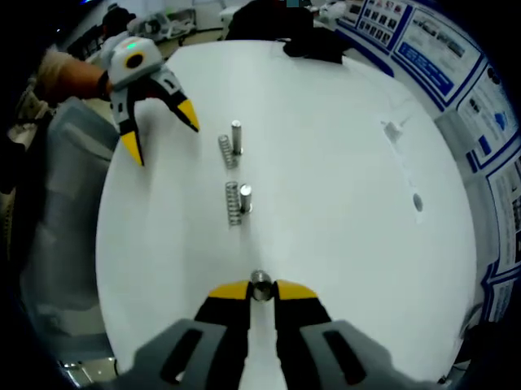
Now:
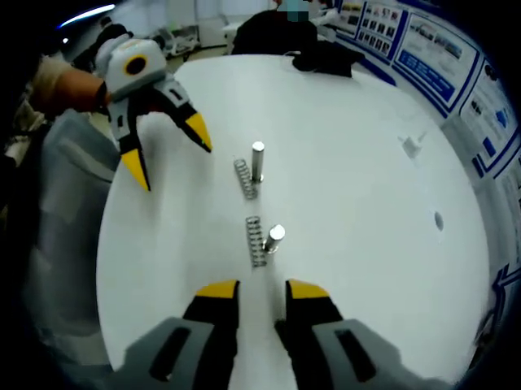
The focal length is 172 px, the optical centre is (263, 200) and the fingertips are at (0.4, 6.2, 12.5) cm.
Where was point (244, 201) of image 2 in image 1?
[225, 170]
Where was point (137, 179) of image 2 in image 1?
[134, 156]
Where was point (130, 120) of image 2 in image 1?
[129, 106]
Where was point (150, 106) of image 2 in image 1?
[146, 93]
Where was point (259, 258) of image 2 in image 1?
[235, 217]
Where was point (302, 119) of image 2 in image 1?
[285, 102]
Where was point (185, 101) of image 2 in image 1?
[177, 89]
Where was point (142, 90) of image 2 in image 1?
[139, 80]
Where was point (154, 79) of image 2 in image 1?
[150, 71]
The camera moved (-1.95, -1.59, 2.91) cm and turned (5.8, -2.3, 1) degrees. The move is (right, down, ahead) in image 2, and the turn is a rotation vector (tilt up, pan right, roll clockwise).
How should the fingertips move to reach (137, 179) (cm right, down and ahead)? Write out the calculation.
In image 1: (134, 156)
Lens distortion: too large to triangulate
Depth by eye: about 13.5 cm
Right of the camera: about -12.3 cm
Down from the camera: about -2.1 cm
Offset = (right, down, depth) - fingertips = (-12.3, -2.1, 13.5) - (0.4, 6.2, 12.5) = (-12.7, -8.3, 1.0) cm
If I closed now, would that point be between the fingertips? no
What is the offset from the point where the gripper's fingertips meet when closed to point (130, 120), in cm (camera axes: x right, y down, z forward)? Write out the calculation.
In image 1: (129, 106)
Lens distortion: too large to triangulate
Depth by eye: about 13.4 cm
Right of the camera: about -14.9 cm
Down from the camera: about -9.0 cm
Offset = (right, down, depth) - fingertips = (-14.9, -9.0, 13.4) - (0.4, 6.2, 12.5) = (-15.3, -15.2, 0.9) cm
If I closed now, would that point be between the fingertips? no
